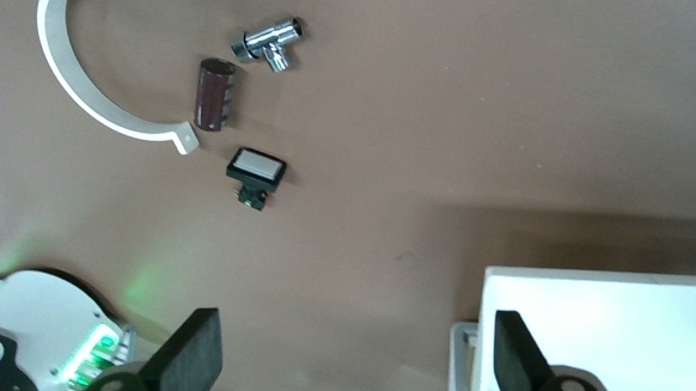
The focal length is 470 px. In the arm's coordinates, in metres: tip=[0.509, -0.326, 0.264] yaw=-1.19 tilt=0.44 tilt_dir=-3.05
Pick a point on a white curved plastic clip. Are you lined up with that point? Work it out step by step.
White curved plastic clip: at (75, 79)
Going straight down, the gripper lands at: (413, 79)
Gap right in the image: about -0.317 m
Gap up in the image: about -0.003 m
Image right, in the arm's axes = (cos(yaw), sin(yaw)) = (cos(-1.19), sin(-1.19)) = (0.372, -0.928)
Image up, in the arm's axes = (-sin(yaw), cos(yaw)) = (0.928, 0.372)
Move = gap right * image right + gap up * image up = -0.317 * (0.372, -0.928) + (-0.003) * (0.928, 0.372) = (-0.121, 0.293) m
New position = tip + move = (0.509, -0.326) + (-0.121, 0.293) = (0.388, -0.033) m
Distance to move = sqrt((-0.121)^2 + 0.293^2) = 0.317 m
Lined up (within 0.02 m)? 0.317 >= 0.02, so no
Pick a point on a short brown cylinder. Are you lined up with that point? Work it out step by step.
Short brown cylinder: at (214, 93)
Going straight down, the gripper lands at: (413, 79)
Gap right in the image: about -0.174 m
Gap up in the image: about -0.009 m
Image right, in the arm's axes = (cos(yaw), sin(yaw)) = (cos(-1.19), sin(-1.19)) = (0.372, -0.928)
Image up, in the arm's axes = (-sin(yaw), cos(yaw)) = (0.928, 0.372)
Move = gap right * image right + gap up * image up = -0.174 * (0.372, -0.928) + (-0.009) * (0.928, 0.372) = (-0.073, 0.158) m
New position = tip + move = (0.509, -0.326) + (-0.073, 0.158) = (0.436, -0.168) m
Distance to move = sqrt((-0.073)^2 + 0.158^2) = 0.174 m
Lined up (within 0.02 m)? 0.174 >= 0.02, so no
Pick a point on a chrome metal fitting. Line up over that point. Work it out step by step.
Chrome metal fitting: at (270, 46)
Going straight down, the gripper lands at: (413, 79)
Gap right in the image: about -0.118 m
Gap up in the image: about 0.032 m
Image right, in the arm's axes = (cos(yaw), sin(yaw)) = (cos(-1.19), sin(-1.19)) = (0.372, -0.928)
Image up, in the arm's axes = (-sin(yaw), cos(yaw)) = (0.928, 0.372)
Move = gap right * image right + gap up * image up = -0.118 * (0.372, -0.928) + 0.032 * (0.928, 0.372) = (-0.014, 0.121) m
New position = tip + move = (0.509, -0.326) + (-0.014, 0.121) = (0.495, -0.205) m
Distance to move = sqrt((-0.014)^2 + 0.121^2) = 0.122 m
Lined up before the move (within 0.02 m)? 0.122 >= 0.02, so no
